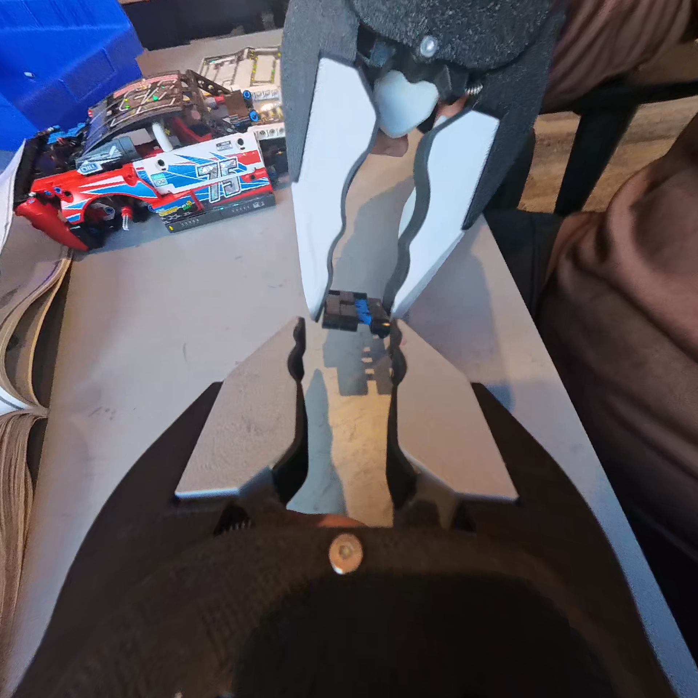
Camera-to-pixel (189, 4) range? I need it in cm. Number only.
44.6
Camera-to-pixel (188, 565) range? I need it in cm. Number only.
4.8
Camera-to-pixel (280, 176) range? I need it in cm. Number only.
28.2
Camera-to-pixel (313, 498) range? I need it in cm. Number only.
15.2
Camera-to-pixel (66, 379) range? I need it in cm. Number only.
19.8
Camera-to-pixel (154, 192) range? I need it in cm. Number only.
23.2
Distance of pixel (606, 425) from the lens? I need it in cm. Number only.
20.2
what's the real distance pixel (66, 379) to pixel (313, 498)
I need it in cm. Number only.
18.8
